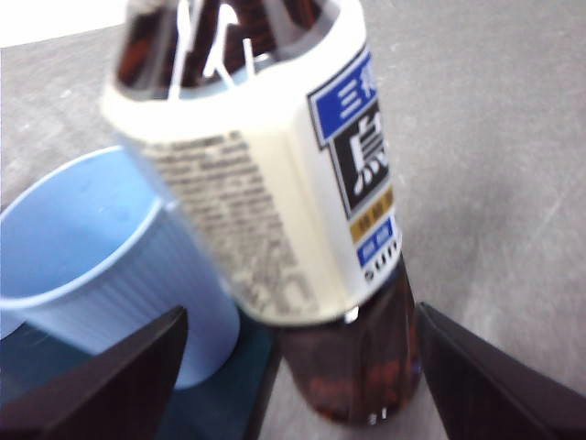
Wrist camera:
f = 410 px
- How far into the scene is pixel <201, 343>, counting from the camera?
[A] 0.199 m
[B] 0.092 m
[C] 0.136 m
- A
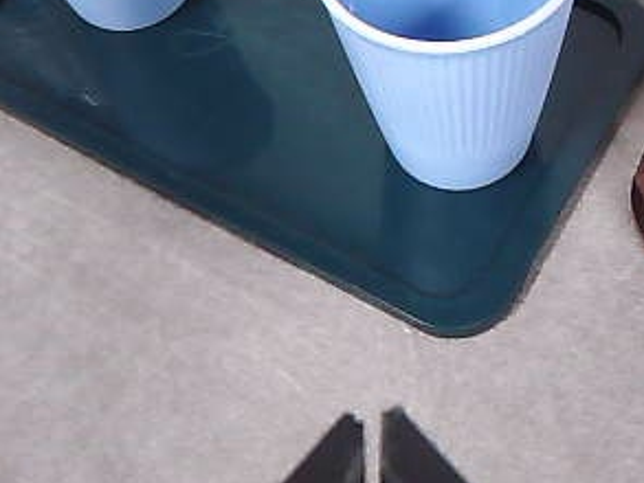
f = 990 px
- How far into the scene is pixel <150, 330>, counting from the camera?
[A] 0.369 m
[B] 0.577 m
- A
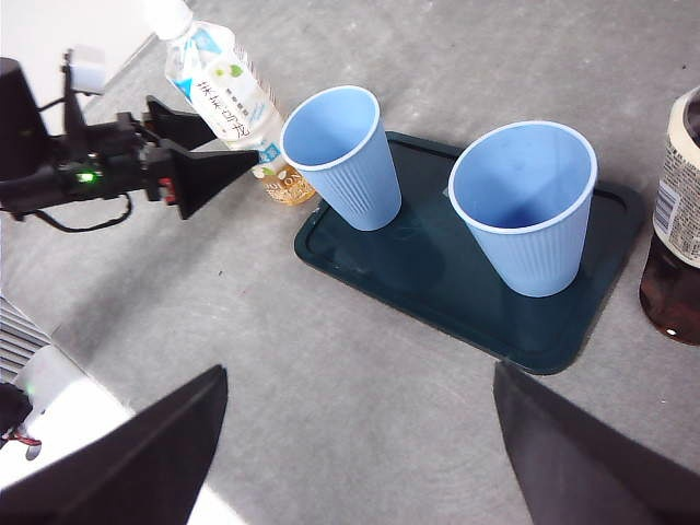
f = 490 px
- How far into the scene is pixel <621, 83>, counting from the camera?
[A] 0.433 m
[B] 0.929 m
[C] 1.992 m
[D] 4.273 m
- A
